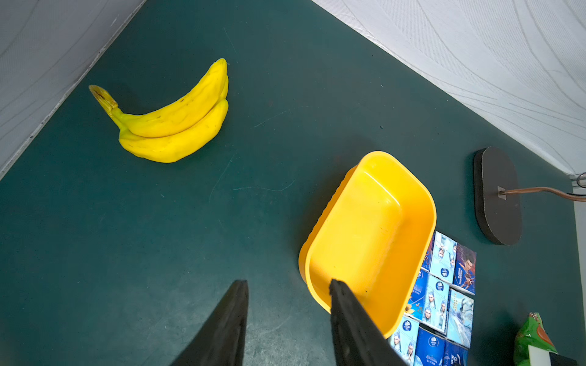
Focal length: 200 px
1. Check whether the distance from the camera to the spot at x=482, y=86 is below 8 inches.
No.
2. what's the real distance the spot at x=120, y=63 to the box @ x=371, y=235
(Unit: inches) Digits only.
19.0
3. what is distance between the spot at x=385, y=60 and the spot at x=65, y=152
(Unit: inches) Digits only.
23.4
4. How far is the box @ x=371, y=235 from where the picture was taken? (Unit: inches) Digits only.
14.3
5. Depth check: is the spot at x=120, y=63 in front of the spot at x=65, y=152 from the camera's point of view?
No.
6. Report the depth value at the spot at x=51, y=241. (Unit: inches) Digits only.
9.8
7. Next: the spot at x=405, y=270 or the spot at x=502, y=30, which is closer to the camera?
spot at x=405, y=270
8. How long would a straight line from the spot at x=405, y=270 to the spot at x=502, y=30 be? (Unit: inches) Digits only.
18.3
